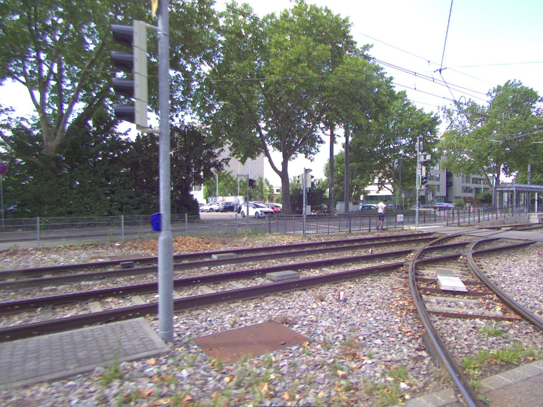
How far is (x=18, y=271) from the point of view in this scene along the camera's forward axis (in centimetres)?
814

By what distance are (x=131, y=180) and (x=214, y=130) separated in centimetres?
637

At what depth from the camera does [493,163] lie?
4649 cm

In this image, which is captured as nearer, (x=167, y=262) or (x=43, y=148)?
(x=167, y=262)

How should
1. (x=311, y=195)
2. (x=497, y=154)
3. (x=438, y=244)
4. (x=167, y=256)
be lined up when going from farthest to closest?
(x=497, y=154)
(x=311, y=195)
(x=438, y=244)
(x=167, y=256)

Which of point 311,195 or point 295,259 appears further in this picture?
point 311,195

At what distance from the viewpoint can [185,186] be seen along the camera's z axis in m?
24.7

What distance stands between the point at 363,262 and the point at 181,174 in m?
19.9

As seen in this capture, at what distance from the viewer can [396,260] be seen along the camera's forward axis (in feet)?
27.7

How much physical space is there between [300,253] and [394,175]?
32.0 metres

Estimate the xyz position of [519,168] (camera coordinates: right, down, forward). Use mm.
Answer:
(48608, -6570, 63294)

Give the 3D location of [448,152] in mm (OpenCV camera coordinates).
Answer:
(28510, -7888, 52425)

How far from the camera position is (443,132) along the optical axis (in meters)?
51.9

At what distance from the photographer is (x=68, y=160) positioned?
798 inches

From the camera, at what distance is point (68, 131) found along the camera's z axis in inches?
771

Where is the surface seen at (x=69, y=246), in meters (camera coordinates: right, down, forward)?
(-6.78, 1.39, 11.56)

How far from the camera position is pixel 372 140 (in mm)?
36019

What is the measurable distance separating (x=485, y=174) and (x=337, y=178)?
25141 millimetres

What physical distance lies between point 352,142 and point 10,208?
28.2 meters

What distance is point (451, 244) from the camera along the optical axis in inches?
473

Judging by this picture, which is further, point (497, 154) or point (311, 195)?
point (497, 154)

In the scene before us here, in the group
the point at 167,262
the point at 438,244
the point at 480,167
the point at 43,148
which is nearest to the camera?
the point at 167,262

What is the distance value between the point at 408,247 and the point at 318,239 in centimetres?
345
